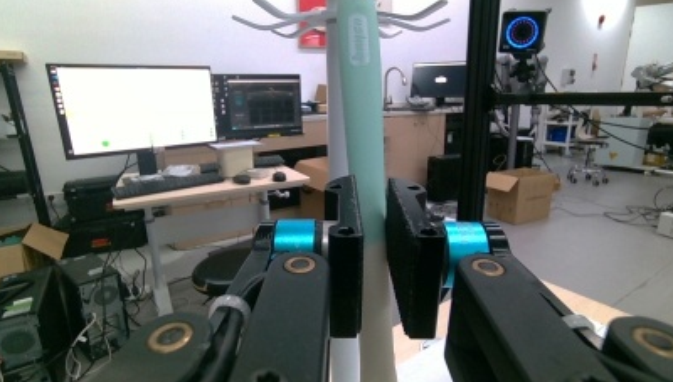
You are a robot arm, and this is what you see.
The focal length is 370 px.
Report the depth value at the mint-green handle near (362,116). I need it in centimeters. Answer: 10 centimeters
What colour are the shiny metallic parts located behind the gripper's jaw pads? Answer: The shiny metallic parts are bright blue.
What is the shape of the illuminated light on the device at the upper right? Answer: A circular ring
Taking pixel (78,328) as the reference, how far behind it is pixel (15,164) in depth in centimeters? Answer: 95 centimeters
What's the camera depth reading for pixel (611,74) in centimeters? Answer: 502 centimeters
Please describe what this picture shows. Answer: A black robotic gripper with two jaws is positioned around an upright, pale green object in a workspace containing desks, computer monitors and cardboard boxes.
